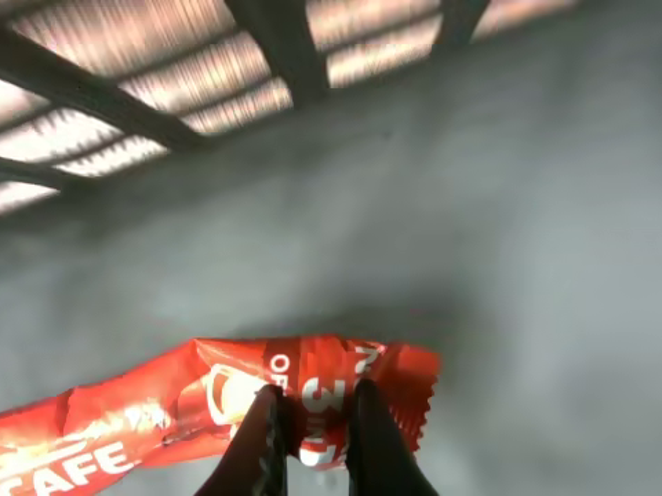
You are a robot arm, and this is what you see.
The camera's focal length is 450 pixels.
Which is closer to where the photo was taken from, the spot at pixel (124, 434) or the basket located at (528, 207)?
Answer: The spot at pixel (124, 434).
